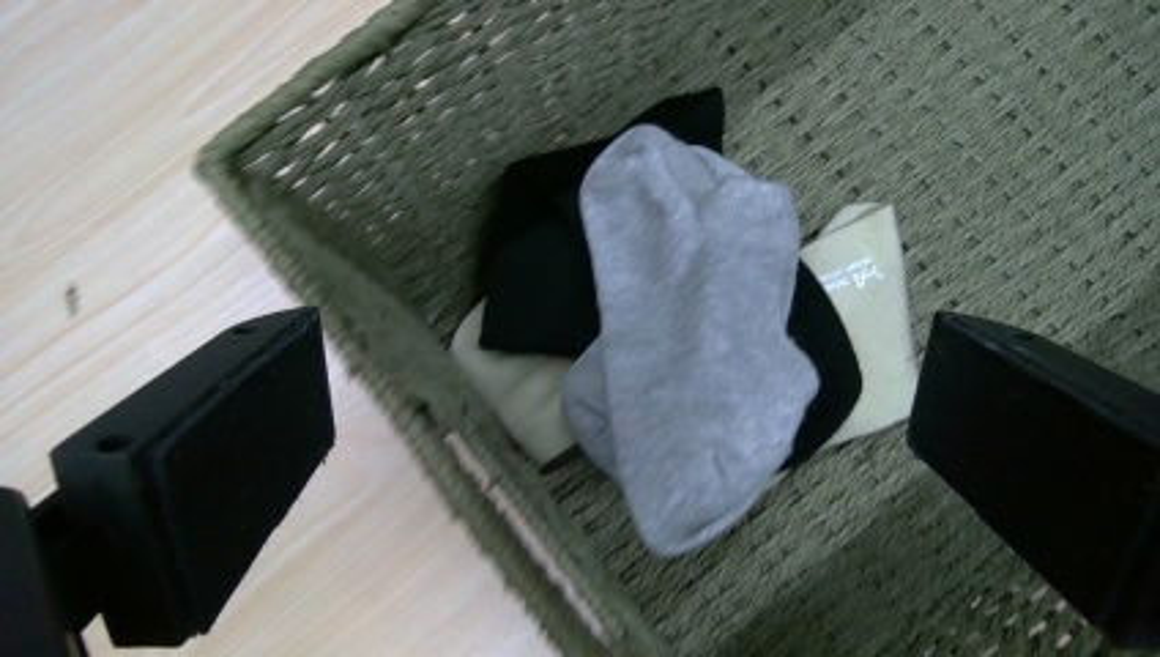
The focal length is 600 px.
What 3D move in camera directions (left/right, up/down, forward/back) takes the light grey sock at pixel column 690, row 387 to the position of the woven basket at pixel column 961, row 110?

13.7 cm to the right, 11.2 cm up, 9.3 cm forward

In terms of width, is the light grey sock at pixel column 690, row 387 larger than 9 cm?

no

